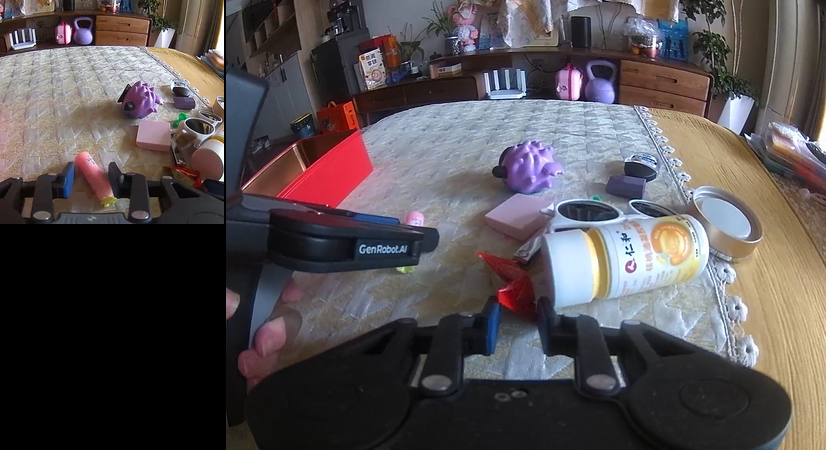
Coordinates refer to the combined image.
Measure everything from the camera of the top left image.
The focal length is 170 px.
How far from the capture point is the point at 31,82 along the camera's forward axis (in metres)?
0.28

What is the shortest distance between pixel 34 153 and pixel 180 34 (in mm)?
1829

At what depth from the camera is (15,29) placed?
129.3 cm

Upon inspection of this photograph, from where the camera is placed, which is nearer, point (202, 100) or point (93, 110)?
point (93, 110)

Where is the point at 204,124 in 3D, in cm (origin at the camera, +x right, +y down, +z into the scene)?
(12.6, 1.4, 20.3)

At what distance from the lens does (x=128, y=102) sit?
0.693ft

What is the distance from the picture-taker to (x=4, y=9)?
4.035 feet

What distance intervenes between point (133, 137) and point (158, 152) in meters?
0.04

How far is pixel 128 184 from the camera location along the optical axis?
97 millimetres

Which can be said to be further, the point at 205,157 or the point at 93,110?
the point at 93,110

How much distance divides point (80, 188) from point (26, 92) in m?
0.20

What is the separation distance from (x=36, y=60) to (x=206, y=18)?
169.4 centimetres

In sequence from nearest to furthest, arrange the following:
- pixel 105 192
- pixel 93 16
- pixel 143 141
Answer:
pixel 105 192, pixel 143 141, pixel 93 16

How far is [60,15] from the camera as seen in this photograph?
49.54 inches

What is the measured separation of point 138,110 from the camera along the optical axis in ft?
0.70

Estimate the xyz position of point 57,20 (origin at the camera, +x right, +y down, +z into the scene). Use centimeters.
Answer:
(-53.9, -97.3, 150.9)

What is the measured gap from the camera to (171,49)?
0.53 metres
